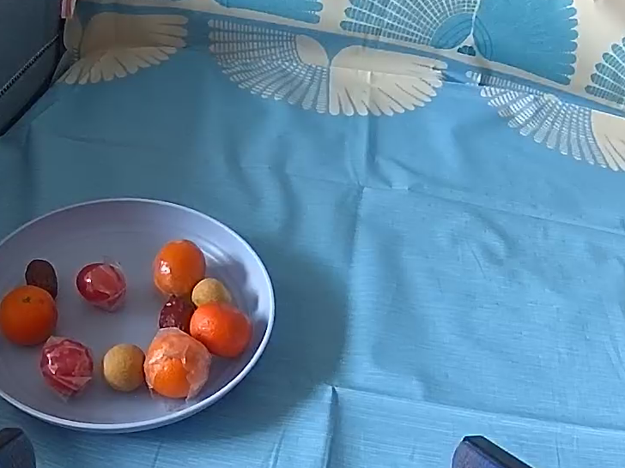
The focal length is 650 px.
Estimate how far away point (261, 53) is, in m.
0.70
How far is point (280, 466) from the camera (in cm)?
34.5
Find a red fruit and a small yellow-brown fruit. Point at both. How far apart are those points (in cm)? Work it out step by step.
Red fruit: pixel (67, 364), depth: about 35.6 cm
Small yellow-brown fruit: pixel (124, 361), depth: about 36.5 cm
Difference across the image: about 3.2 cm
Depth difference = 36.5 - 35.6 = 0.9 cm
Straight-line distance = sqrt(difference across the image^2 + depth difference^2) = sqrt(3.2^2 + 0.9^2) = 3.3 cm
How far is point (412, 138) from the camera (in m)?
0.59
